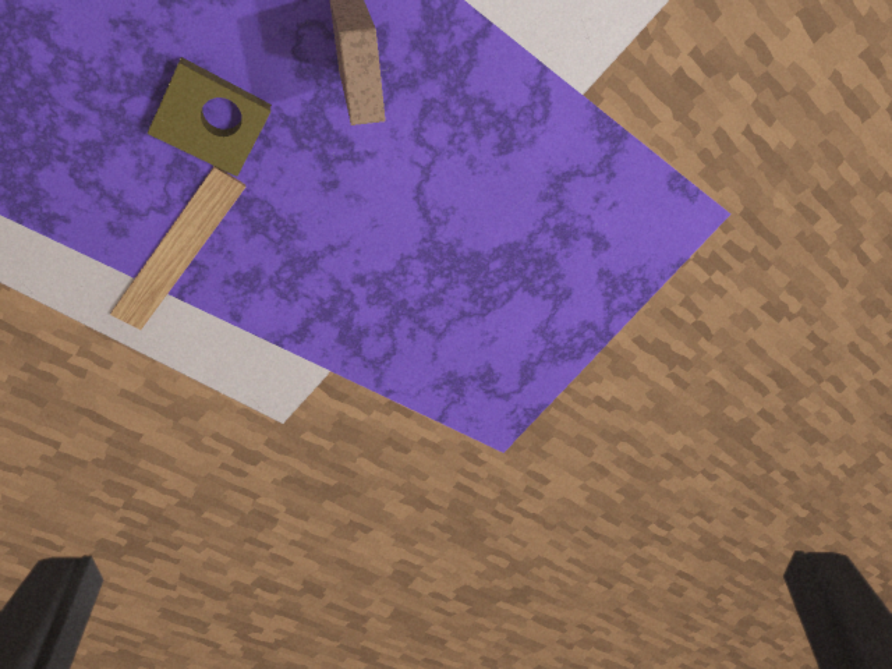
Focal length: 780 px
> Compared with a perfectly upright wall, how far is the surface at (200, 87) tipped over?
90 degrees
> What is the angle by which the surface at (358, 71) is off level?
0 degrees
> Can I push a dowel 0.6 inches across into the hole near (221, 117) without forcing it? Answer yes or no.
yes
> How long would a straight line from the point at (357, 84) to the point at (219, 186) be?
6.5 inches
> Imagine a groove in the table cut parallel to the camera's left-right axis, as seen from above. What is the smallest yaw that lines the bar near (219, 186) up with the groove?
50 degrees
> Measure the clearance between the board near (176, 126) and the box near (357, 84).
2.0 inches
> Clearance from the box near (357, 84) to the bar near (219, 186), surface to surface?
4.0 inches
